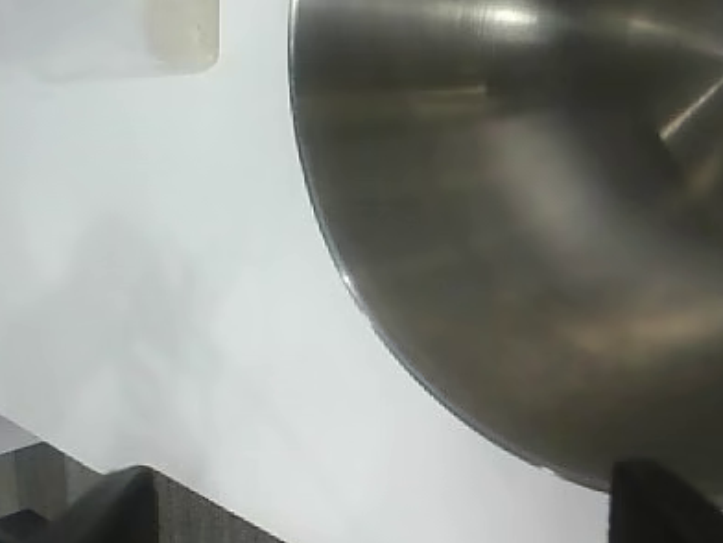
pixel 235,401 depth value: 450 mm
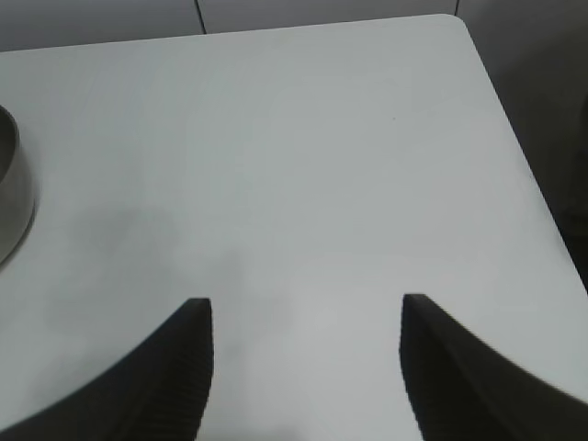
pixel 274,152 depth value: 444 mm
